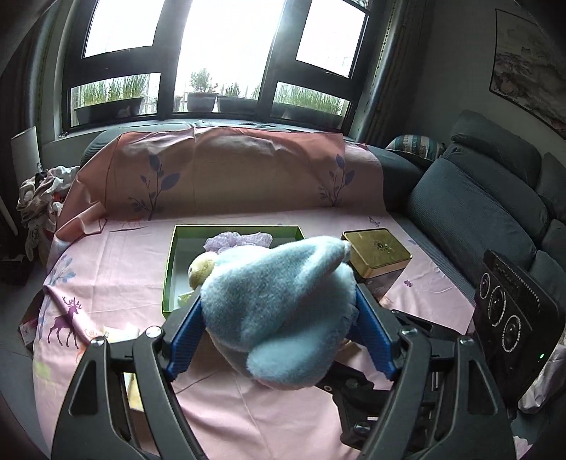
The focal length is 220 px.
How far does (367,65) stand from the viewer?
1105 millimetres

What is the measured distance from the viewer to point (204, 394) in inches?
9.14

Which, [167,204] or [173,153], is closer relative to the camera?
[173,153]

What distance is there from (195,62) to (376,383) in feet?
4.811

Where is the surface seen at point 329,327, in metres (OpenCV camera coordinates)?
(0.021, 0.044, 0.092)

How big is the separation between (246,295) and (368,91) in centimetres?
155.9

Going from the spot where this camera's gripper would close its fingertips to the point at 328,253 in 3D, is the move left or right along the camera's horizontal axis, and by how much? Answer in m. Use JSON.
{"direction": "right", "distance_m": 0.021}

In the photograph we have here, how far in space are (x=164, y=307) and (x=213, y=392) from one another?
14.5 centimetres

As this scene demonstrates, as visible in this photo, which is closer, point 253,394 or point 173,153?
point 253,394

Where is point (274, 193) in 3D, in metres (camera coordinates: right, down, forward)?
(-0.029, -0.120, 0.665)

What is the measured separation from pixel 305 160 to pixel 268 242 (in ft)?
1.438

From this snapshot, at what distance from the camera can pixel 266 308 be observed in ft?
0.306

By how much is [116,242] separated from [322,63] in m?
1.441

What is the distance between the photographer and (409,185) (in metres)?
0.906

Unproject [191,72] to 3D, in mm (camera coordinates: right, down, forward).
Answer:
(-510, -881, 880)

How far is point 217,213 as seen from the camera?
582mm

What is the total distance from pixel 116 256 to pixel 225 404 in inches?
14.65

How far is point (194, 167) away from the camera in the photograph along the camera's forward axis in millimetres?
548

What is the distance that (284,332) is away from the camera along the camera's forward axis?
0.092 m

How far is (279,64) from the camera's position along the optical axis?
972 mm

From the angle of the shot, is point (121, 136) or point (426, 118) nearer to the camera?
point (121, 136)

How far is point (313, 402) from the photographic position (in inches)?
9.82

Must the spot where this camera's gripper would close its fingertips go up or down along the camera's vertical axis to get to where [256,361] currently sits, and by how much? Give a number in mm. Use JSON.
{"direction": "down", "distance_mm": 22}

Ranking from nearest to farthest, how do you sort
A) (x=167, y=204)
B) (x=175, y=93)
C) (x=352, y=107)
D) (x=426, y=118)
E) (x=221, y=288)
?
(x=221, y=288), (x=167, y=204), (x=175, y=93), (x=426, y=118), (x=352, y=107)

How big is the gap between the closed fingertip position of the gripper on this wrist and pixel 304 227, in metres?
0.487

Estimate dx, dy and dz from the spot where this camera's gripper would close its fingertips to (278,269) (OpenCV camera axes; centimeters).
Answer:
(-0.2, -1.7, -3.0)

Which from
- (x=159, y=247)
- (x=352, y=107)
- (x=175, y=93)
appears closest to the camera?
(x=159, y=247)
